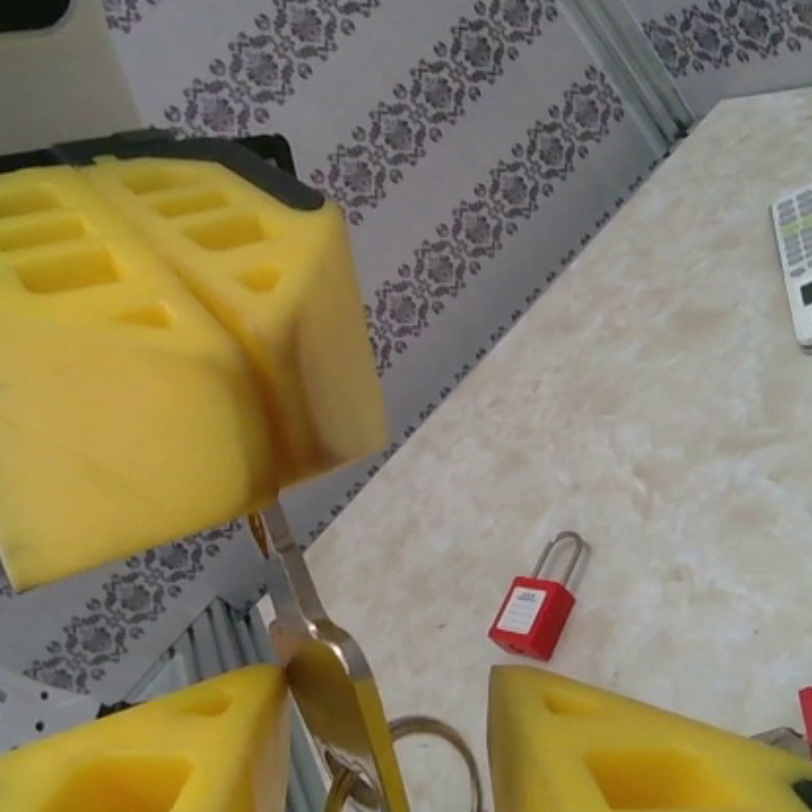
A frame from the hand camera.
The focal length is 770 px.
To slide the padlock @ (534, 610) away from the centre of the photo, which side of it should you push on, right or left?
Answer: left
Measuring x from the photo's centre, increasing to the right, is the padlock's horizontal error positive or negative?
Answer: positive
